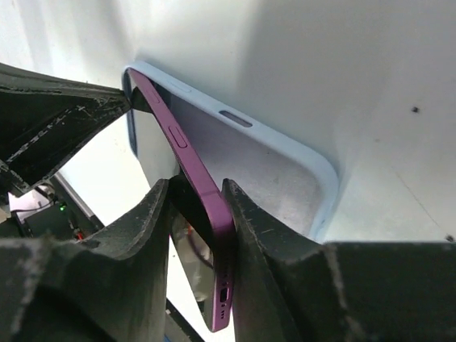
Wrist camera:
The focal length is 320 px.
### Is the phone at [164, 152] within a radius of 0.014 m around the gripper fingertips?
no

